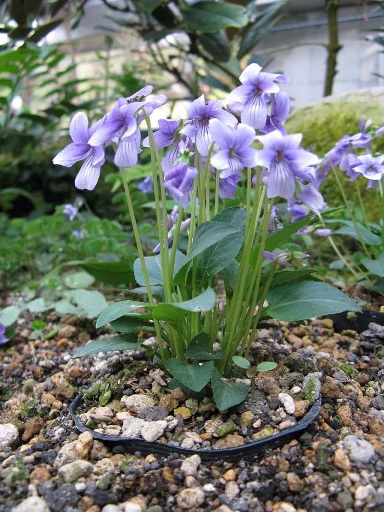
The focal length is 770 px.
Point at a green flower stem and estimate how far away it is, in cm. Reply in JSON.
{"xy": [141, 260], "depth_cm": 31.0}
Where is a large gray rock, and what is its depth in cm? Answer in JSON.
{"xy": [358, 449], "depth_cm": 28.2}
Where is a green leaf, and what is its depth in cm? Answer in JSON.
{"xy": [307, 301], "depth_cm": 31.5}
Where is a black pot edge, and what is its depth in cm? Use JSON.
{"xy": [202, 454], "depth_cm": 28.3}
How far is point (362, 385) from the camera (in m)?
0.335
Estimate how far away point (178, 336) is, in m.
0.320
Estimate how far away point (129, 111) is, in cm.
28.2
